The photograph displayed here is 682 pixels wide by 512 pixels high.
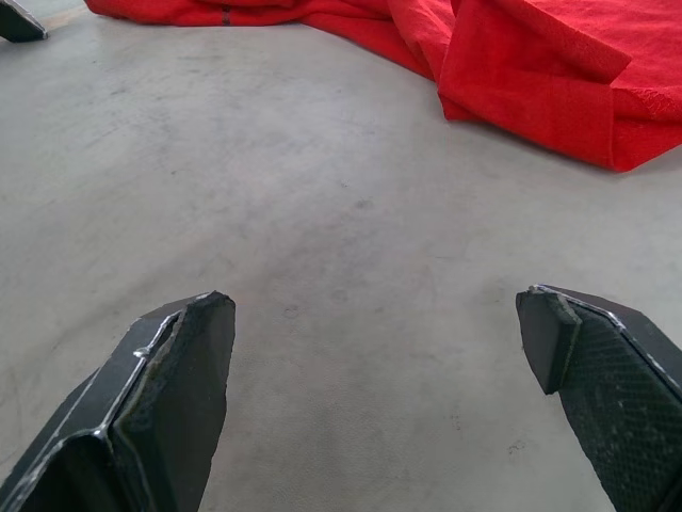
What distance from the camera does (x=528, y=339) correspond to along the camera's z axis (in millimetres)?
98

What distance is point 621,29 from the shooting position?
21.9 centimetres

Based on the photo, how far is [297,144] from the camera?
190mm

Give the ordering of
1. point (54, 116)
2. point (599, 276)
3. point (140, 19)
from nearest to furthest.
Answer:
point (599, 276), point (54, 116), point (140, 19)

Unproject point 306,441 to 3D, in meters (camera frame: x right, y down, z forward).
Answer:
(-0.009, 0.047, 0.104)

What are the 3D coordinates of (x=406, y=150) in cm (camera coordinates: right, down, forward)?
(2.9, -4.5, 18.2)

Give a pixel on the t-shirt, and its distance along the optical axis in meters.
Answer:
(533,52), 0.176 meters

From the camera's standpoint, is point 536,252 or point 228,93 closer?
point 536,252

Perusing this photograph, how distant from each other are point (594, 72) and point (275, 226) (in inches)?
5.52

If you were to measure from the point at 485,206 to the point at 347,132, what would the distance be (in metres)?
0.07

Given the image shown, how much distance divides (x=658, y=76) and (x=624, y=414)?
197 mm

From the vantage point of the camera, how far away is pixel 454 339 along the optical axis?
0.394 feet

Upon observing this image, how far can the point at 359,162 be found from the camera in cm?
17.9

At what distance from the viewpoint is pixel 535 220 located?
15.0 centimetres

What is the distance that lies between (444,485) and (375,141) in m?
0.14

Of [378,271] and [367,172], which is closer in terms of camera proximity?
[378,271]

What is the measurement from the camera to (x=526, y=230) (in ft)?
0.48

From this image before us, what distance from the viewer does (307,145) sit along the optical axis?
0.19 metres
